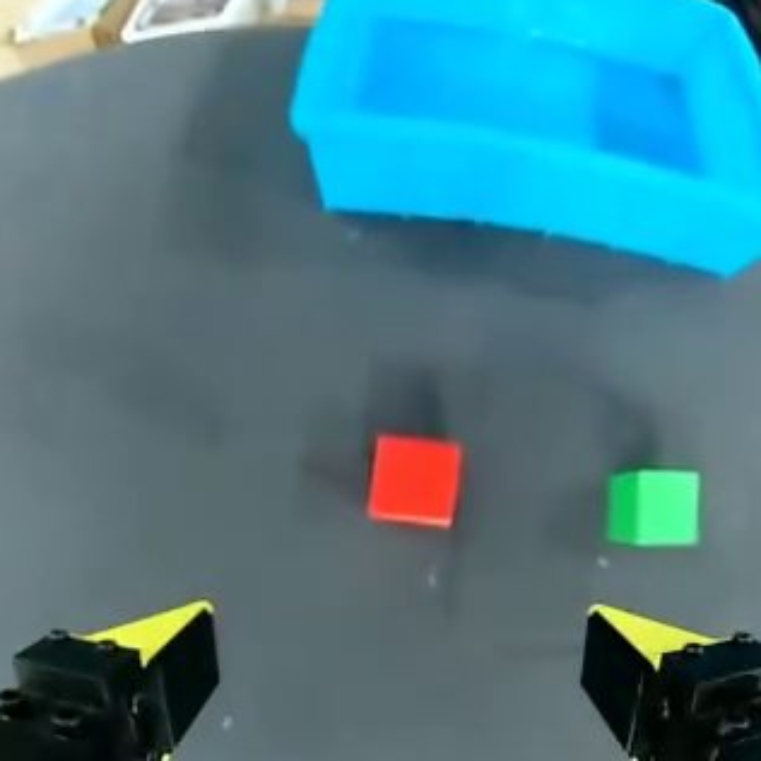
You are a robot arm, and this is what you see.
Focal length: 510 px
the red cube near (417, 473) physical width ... 3.1 cm
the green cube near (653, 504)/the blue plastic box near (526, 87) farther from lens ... the blue plastic box
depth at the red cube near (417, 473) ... 18.4 cm
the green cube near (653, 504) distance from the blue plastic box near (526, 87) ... 23.4 cm
